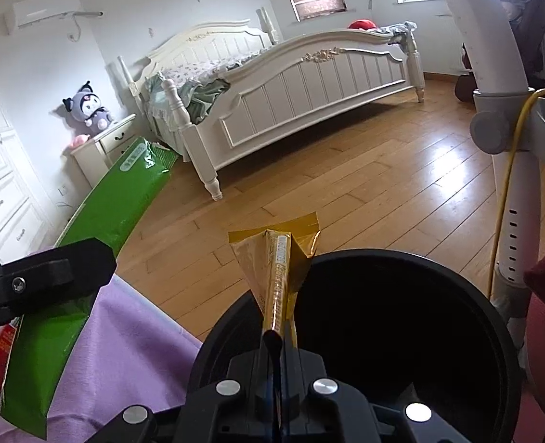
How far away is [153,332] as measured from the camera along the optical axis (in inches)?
9.10

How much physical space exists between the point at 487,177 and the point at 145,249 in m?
1.666

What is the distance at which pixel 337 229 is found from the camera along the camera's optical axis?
1.048 meters

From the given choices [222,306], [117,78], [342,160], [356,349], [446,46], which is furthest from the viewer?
[117,78]

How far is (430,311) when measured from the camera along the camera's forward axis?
0.250 metres

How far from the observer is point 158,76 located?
2821 mm

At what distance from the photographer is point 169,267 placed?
120.3 centimetres

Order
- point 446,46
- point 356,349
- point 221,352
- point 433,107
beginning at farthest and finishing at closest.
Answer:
point 446,46 → point 433,107 → point 356,349 → point 221,352

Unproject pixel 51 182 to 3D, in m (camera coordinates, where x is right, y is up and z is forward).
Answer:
(-2.022, 0.429, 2.166)

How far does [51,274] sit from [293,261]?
0.348 ft

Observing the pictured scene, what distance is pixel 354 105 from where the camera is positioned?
1824 mm

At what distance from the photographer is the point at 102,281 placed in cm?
9.0

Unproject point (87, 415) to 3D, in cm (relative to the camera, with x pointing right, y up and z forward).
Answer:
(-9.9, -9.8, 10.8)

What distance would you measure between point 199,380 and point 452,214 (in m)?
1.014

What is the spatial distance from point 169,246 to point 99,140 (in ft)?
5.257

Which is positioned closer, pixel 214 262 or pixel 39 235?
pixel 214 262

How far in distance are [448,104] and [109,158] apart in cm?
284.0

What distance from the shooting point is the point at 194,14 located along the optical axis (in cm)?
286.2

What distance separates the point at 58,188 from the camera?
223.4cm

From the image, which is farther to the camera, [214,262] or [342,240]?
[214,262]

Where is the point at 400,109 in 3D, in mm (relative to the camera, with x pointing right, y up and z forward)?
(952, 874, 1994)

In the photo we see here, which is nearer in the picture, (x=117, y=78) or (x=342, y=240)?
(x=342, y=240)

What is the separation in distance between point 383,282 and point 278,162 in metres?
1.506
